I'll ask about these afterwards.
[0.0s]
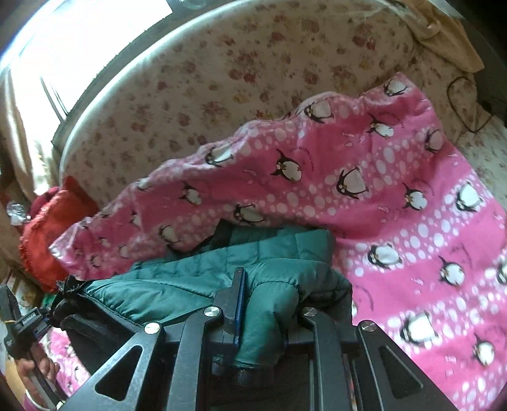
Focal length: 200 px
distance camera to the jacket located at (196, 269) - 28.6 cm.
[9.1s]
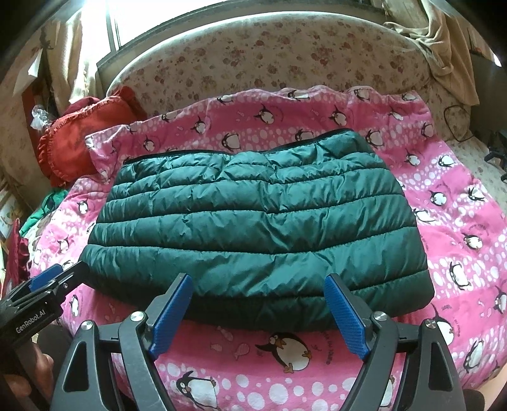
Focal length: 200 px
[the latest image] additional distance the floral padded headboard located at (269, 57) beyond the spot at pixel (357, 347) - 33.3 cm.
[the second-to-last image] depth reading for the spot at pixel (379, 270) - 23.4 cm.
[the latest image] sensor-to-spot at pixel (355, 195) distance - 18.1 cm.
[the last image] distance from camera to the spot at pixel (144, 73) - 45.2 cm.
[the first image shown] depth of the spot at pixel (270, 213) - 32.9 cm.
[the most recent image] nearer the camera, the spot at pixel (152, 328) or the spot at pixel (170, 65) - The spot at pixel (152, 328).
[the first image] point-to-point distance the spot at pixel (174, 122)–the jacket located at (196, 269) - 28.6 cm.
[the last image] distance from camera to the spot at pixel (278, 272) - 15.7 cm.
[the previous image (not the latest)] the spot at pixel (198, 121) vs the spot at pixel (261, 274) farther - The spot at pixel (198, 121).
